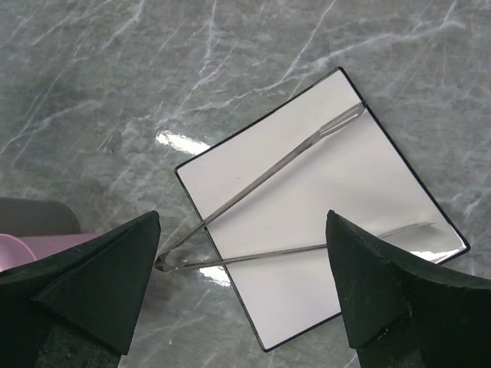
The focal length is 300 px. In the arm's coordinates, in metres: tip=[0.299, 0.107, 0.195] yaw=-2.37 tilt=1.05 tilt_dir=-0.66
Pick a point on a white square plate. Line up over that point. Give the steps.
White square plate: pixel (354, 174)
Going straight down, the gripper lands at: (287, 225)
Error right in the picture ~ 0.069 m
Error up in the picture ~ 0.052 m
Picture right, in the arm's axes = (cos(yaw), sin(yaw)) = (cos(-2.37), sin(-2.37)) = (-0.717, -0.697)
Picture up, in the arm's axes = (-sin(yaw), cos(yaw)) = (0.697, -0.717)
Move = error right * picture right + error up * picture up = 0.069 * (-0.717, -0.697) + 0.052 * (0.697, -0.717) = (-0.013, -0.085) m
Target = tip + move = (0.299, 0.107) + (-0.013, -0.085) = (0.286, 0.022) m
Distance to move = sqrt((-0.013)**2 + (-0.085)**2) = 0.086 m
Lined up before moving (within 0.02 m)? 0.086 >= 0.02, so no
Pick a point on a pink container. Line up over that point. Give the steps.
Pink container: pixel (18, 251)
Going straight down, the gripper lands at: (287, 225)
Error right in the picture ~ -0.184 m
Error up in the picture ~ -0.022 m
Picture right, in the arm's axes = (cos(yaw), sin(yaw)) = (cos(-2.37), sin(-2.37)) = (-0.717, -0.697)
Picture up, in the arm's axes = (-sin(yaw), cos(yaw)) = (0.697, -0.717)
Move = error right * picture right + error up * picture up = -0.184 * (-0.717, -0.697) + (-0.022) * (0.697, -0.717) = (0.117, 0.144) m
Target = tip + move = (0.299, 0.107) + (0.117, 0.144) = (0.416, 0.251) m
Distance to move = sqrt(0.117**2 + 0.144**2) = 0.186 m
Lined up before moving (within 0.02 m)? 0.186 >= 0.02, so no
